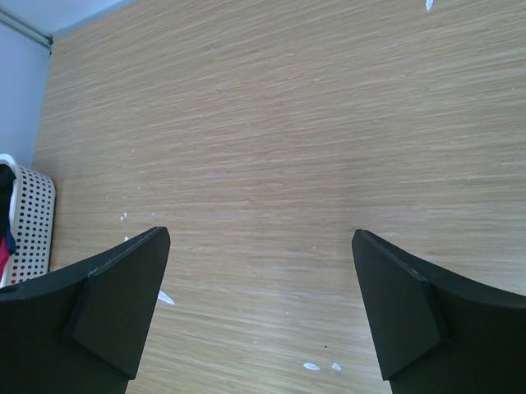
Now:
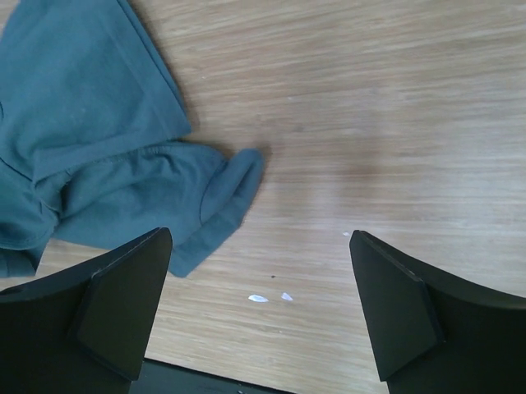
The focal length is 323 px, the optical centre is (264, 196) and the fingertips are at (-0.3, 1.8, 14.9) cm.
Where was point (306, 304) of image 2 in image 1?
[352, 375]
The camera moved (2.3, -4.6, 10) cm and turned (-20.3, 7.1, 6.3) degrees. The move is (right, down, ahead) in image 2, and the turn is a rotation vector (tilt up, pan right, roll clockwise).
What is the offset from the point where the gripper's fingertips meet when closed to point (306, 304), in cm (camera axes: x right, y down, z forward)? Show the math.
In image 1: (352, 375)
Lens distortion: small
Without the rotation = (352, 375) rotated by (20.3, -7.1, -6.3) degrees = (313, 236)
Parallax in y = 236 − 304 = -68 px
Pixels from centre = 236 − 196 = 40 px
Depth = (focal length × move down − pixels from centre × move ahead) ÷ parallax = (323 × (-4.6) − 40 × 10) ÷ (-68) = (-1485.8 − 400) ÷ (-68) = -1885.8 ÷ (-68) = 27.7 cm
Right of the camera = (x − centre x) × depth ÷ focal length = (306 − 264) × 27.7 ÷ 323 = 3.6 cm
Down from the camera = (y − centre y) × depth ÷ focal length = (304 − 196) × 27.7 ÷ 323 = 9.3 cm
From the fingertips = (right, down, depth) − fingertips = (3.6, 9.3, 27.7) − (-0.3, 1.8, 14.9) = (3.9, 7.5, 12.8) cm
Between the fingers? no
